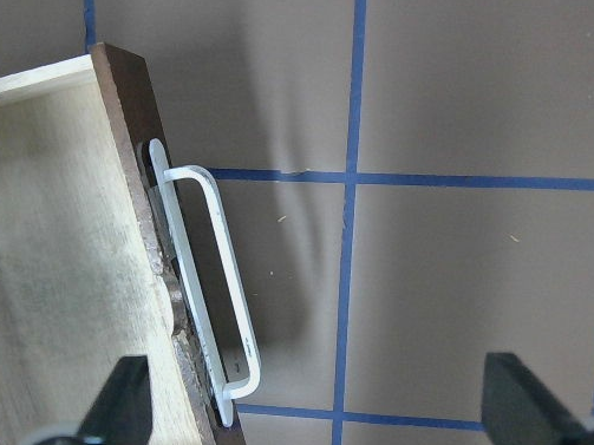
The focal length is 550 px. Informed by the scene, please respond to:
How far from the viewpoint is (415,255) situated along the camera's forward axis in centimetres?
50.1

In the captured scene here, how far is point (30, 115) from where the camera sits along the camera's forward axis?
38.6 centimetres

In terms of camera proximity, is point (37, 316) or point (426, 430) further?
point (426, 430)

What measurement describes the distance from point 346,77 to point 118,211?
0.221 m

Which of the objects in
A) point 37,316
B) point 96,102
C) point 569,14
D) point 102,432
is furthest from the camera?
point 569,14

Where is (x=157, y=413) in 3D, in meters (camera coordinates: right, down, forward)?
(-0.111, 0.153, 0.435)

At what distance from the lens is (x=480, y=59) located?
462mm

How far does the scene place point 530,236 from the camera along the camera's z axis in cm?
48.9

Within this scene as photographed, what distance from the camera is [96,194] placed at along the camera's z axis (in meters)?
0.398

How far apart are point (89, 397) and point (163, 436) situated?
0.067m

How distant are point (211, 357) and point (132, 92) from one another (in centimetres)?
18.2

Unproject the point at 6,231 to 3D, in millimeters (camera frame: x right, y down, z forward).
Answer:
(-217, 7, 404)

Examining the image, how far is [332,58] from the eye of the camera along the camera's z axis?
18.57 inches

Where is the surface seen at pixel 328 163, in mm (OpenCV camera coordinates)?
(28, -52, 491)

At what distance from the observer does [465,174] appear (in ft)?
1.584

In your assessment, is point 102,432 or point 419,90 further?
point 419,90

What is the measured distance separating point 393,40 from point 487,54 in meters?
0.077

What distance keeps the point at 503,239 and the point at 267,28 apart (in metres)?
0.274

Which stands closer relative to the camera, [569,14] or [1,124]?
[1,124]

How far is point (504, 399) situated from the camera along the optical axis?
0.131 metres

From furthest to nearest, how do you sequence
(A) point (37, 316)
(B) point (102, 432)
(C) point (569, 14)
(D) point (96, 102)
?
(C) point (569, 14)
(A) point (37, 316)
(D) point (96, 102)
(B) point (102, 432)

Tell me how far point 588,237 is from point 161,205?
0.366m

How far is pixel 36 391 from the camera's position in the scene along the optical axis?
431 millimetres
